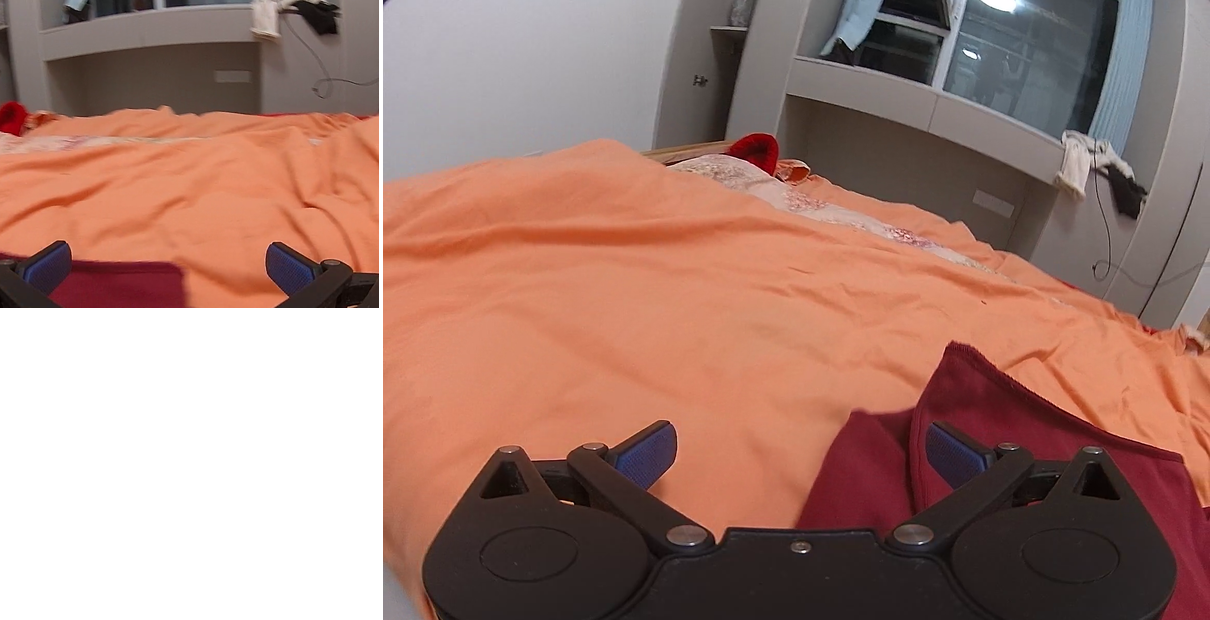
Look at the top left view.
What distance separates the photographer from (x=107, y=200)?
416 mm

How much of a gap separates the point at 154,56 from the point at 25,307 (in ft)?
7.395

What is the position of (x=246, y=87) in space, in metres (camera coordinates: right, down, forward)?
(0.417, -0.483, 2.156)

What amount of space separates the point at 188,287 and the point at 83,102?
87.18 inches

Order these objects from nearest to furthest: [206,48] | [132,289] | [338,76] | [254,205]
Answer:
1. [132,289]
2. [254,205]
3. [338,76]
4. [206,48]

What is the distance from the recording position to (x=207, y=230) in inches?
13.20

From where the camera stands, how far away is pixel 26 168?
541 mm

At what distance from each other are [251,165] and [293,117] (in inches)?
26.98

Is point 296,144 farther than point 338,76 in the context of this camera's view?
No

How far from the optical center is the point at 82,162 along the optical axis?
0.565 m

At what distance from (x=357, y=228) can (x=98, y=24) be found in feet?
5.774

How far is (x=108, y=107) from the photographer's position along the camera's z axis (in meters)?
2.344

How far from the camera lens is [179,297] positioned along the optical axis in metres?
0.230

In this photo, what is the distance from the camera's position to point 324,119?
107.2 centimetres

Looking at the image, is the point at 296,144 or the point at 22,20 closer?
the point at 296,144

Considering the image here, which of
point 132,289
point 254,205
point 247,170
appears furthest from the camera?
point 247,170

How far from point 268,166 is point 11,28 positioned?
2.007m

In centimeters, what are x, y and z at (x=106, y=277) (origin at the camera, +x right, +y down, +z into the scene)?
(-7.4, 10.9, 25.0)

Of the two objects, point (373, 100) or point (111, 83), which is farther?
point (111, 83)

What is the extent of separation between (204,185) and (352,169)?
22.5 centimetres

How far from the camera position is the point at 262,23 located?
4.766 feet

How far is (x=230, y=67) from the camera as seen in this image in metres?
2.133

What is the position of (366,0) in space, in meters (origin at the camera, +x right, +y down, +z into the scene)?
(1.008, -0.873, 1.359)
